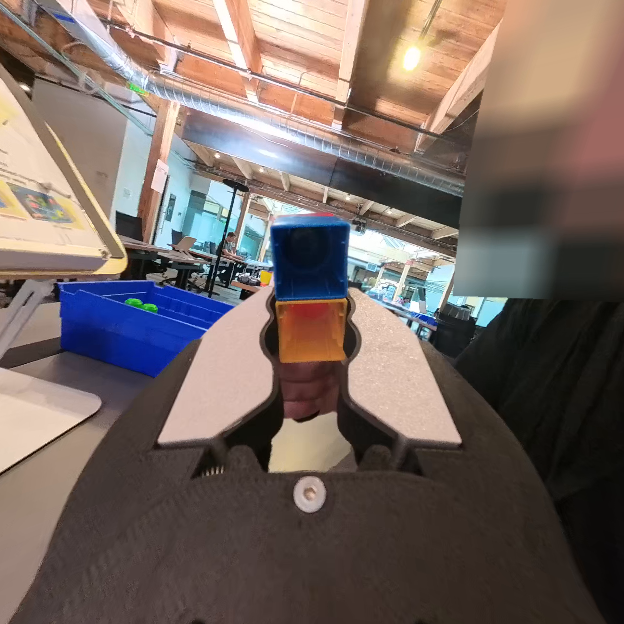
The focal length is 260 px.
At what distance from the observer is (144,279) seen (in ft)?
10.609

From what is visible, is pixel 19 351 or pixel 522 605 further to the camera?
pixel 19 351

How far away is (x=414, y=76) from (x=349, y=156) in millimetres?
1048

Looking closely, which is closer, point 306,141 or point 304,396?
point 304,396

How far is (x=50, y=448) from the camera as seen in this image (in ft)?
0.788

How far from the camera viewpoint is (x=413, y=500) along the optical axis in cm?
4.8

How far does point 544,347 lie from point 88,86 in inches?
273.74

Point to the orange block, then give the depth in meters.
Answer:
[310,332], 0.122 meters

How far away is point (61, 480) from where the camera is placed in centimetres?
21.6

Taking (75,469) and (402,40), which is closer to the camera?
(75,469)

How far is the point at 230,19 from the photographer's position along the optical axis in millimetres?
2530

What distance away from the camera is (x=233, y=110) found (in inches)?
136.59

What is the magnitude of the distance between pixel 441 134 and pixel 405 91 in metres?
0.685

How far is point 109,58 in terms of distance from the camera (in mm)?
3037

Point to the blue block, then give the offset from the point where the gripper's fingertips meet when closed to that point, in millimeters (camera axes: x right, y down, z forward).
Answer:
(309, 261), offset (-1, -11, -30)

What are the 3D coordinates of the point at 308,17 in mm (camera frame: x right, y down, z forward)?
(-35, -3012, 2673)

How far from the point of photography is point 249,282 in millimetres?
1813

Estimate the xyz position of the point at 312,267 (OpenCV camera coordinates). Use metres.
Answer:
(0.000, -0.019, 0.113)

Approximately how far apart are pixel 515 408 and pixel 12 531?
0.459 m
